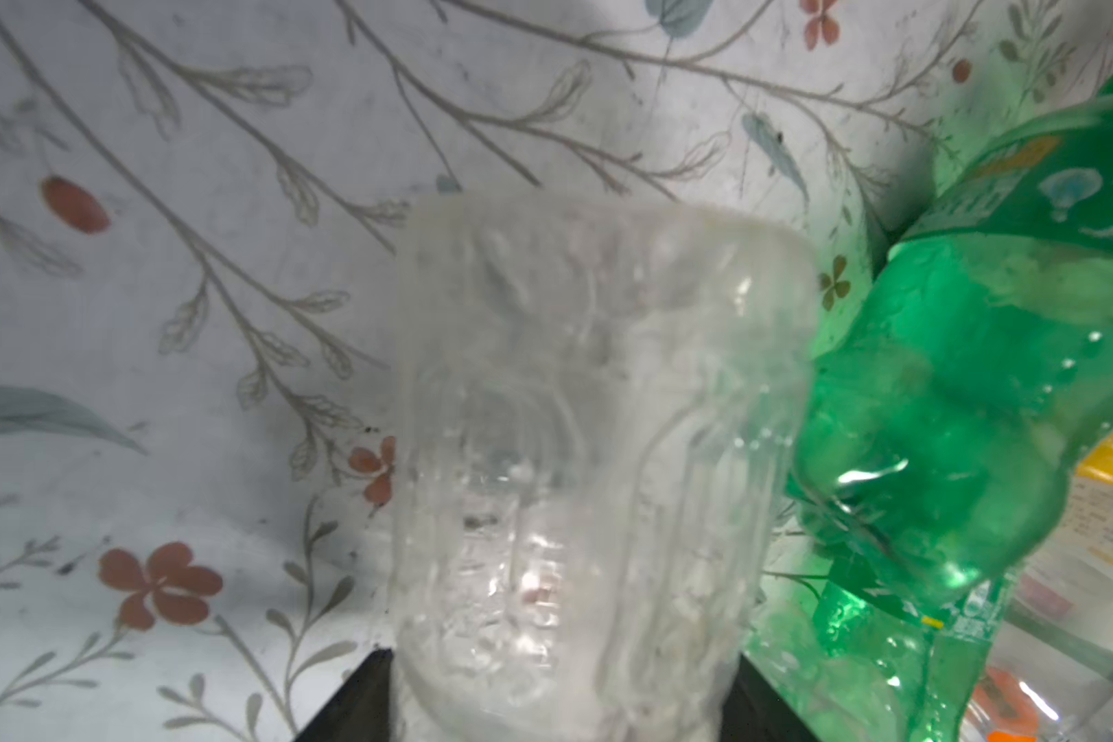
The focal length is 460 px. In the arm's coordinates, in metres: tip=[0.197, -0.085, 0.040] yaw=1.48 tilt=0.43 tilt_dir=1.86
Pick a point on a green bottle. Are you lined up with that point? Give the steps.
Green bottle: pixel (1033, 314)
Spot straight below the gripper: (500, 582)
Gap right in the image ≈ 0.104 m
Gap up in the image ≈ 0.066 m
Image right, in the arm's axes = (cos(yaw), sin(yaw)) = (cos(1.48), sin(1.48)) = (0.091, 0.996)
Image up, in the arm's axes = (-sin(yaw), cos(yaw)) = (-0.996, 0.091)
Move = gap right × image right + gap up × image up = 0.104 × (0.091, 0.996) + 0.066 × (-0.996, 0.091) = (-0.056, 0.110) m
Goal = tip + move = (0.197, -0.085) + (-0.056, 0.110) = (0.141, 0.025) m
Distance to move = √((-0.056)² + 0.110²) = 0.123 m
Lined up (within 0.02 m)? 0.123 ≥ 0.02, so no
